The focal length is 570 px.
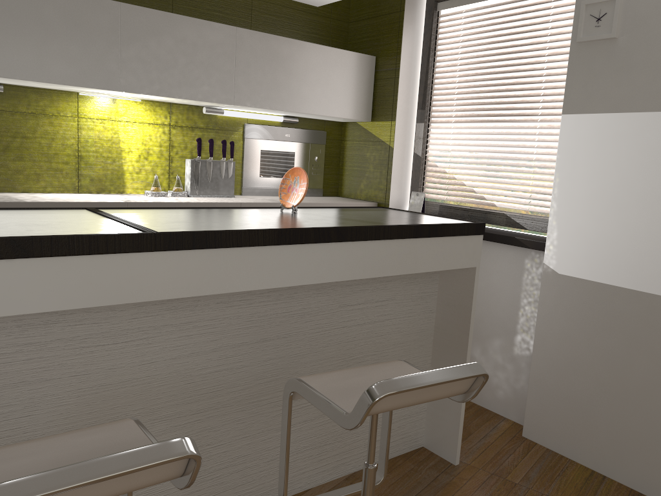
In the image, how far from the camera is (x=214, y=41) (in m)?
3.16

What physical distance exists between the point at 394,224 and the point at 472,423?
4.76ft

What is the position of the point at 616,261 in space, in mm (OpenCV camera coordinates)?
(1279, 62, 2558)

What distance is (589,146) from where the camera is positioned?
2.63m

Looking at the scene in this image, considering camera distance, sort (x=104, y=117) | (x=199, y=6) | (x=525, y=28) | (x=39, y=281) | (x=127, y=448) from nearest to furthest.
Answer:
(x=127, y=448) → (x=39, y=281) → (x=104, y=117) → (x=199, y=6) → (x=525, y=28)

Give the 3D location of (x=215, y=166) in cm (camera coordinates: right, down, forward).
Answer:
(-70, -50, 348)

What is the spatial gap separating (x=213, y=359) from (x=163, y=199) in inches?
54.6

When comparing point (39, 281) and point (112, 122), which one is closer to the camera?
point (39, 281)

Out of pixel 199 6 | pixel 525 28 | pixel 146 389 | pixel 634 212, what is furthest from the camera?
pixel 525 28

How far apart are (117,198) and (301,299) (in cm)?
139

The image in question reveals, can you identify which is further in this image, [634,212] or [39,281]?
[634,212]

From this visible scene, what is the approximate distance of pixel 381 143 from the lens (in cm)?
389

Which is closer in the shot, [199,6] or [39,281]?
[39,281]

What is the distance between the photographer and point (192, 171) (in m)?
3.40

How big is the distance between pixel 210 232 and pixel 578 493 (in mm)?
1979

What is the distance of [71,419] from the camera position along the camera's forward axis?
1741 millimetres

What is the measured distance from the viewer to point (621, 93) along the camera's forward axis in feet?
8.23

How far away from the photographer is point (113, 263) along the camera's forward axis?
5.05ft

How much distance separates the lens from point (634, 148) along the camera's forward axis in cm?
247

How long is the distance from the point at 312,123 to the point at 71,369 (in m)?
2.71

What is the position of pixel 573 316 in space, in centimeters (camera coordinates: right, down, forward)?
(116, 33, 273)

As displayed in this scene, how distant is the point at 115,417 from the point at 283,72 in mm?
2317

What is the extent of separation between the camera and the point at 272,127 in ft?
12.6
